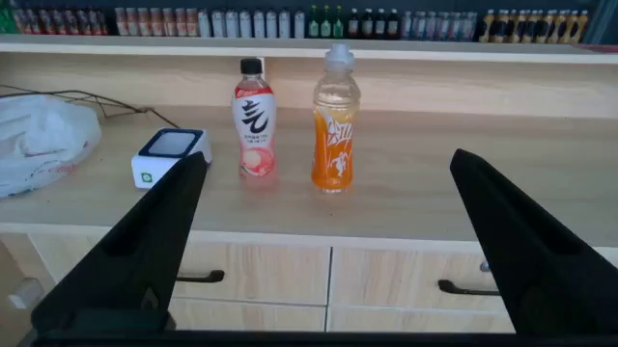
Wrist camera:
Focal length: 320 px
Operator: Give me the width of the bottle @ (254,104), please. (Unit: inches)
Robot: Somewhere near 2.3 in.
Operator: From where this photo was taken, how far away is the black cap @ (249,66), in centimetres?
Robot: Its depth is about 42.6 cm.
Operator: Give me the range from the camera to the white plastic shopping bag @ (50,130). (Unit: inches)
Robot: Approximately 19.8 in.
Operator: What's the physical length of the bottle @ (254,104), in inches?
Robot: Looks like 6.8 in.
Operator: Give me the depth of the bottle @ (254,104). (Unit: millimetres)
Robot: 430 mm or so.
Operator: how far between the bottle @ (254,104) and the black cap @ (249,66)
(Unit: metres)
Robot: It comes to 0.051 m.
